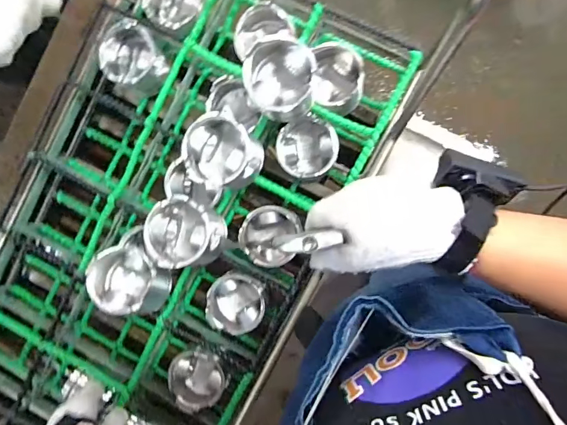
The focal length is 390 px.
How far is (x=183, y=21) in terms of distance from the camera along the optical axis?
0.603 m

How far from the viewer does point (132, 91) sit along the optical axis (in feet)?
2.302

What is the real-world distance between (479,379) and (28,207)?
0.731 metres

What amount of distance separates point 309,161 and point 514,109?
957 millimetres

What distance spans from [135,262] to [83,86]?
1.032 feet

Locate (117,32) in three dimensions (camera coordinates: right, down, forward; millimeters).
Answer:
(-265, -287, 625)

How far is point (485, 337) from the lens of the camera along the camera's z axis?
0.261m

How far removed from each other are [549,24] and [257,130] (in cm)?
130.6

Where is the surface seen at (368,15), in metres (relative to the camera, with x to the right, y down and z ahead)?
(0.337, -0.779, 1.552)

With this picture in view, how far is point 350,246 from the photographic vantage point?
0.337m

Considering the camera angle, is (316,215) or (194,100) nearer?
(316,215)

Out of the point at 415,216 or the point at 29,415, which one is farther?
the point at 29,415

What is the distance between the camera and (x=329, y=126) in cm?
57.8

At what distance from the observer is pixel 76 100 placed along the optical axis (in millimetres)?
653

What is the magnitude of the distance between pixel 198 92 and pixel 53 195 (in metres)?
0.326

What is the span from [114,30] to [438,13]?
1.113 meters

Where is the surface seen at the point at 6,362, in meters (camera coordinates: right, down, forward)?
(-0.537, 0.291, 0.760)

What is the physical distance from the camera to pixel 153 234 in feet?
1.729

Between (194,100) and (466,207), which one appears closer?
(466,207)

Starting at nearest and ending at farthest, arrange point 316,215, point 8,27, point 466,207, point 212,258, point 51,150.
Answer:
point 466,207, point 316,215, point 8,27, point 212,258, point 51,150

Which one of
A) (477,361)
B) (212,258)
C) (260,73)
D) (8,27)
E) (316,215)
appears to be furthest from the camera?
(212,258)

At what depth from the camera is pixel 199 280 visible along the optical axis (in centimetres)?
68.0

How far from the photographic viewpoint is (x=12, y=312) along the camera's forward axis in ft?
2.272
